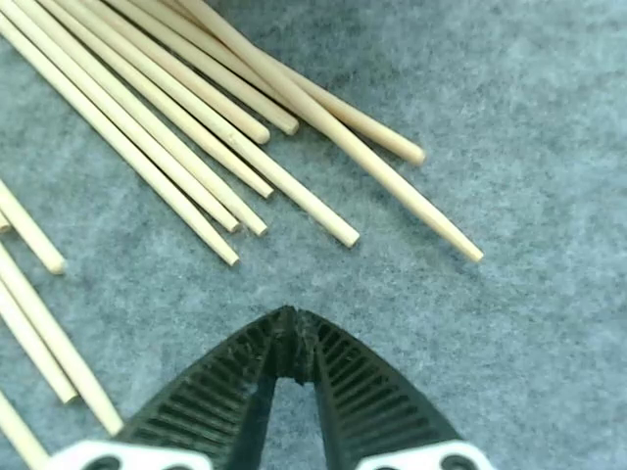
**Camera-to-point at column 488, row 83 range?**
148 mm

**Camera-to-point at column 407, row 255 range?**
141 mm

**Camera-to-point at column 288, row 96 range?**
145 mm

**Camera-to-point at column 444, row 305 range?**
137 mm

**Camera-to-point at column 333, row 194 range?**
145 mm

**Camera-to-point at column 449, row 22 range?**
152 mm

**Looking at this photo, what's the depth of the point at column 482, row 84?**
148 mm

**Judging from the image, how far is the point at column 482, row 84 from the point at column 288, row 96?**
65 mm

